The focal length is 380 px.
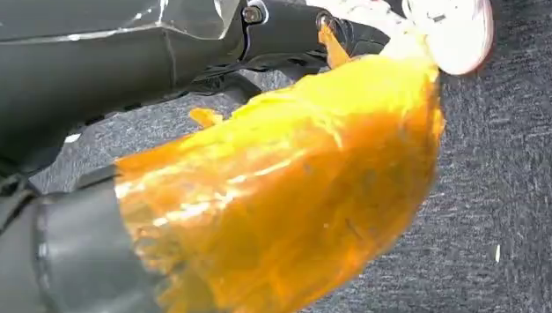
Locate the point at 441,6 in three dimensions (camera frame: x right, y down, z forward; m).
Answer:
(0.234, -0.211, 0.526)

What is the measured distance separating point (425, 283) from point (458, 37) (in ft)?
1.286

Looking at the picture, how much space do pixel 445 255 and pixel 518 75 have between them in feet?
1.063

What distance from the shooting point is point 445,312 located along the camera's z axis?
1.910ft

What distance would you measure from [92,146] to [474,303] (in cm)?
108.6

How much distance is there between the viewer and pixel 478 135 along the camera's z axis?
24.40 inches

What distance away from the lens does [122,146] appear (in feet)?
3.594

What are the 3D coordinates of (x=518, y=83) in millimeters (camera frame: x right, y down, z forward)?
(404, -122, 603)

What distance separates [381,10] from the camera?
0.670 m

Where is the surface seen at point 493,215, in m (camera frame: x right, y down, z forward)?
(0.352, 0.095, 0.581)

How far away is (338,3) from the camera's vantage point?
0.695 m

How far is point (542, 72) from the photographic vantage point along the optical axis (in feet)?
1.924

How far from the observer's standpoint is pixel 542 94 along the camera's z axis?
580 millimetres

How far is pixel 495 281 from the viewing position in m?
0.558

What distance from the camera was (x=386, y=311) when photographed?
63.1 cm

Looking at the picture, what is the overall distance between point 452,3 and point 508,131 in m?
0.233

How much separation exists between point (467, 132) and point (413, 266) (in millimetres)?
249

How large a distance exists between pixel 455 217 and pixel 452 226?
0.016 m
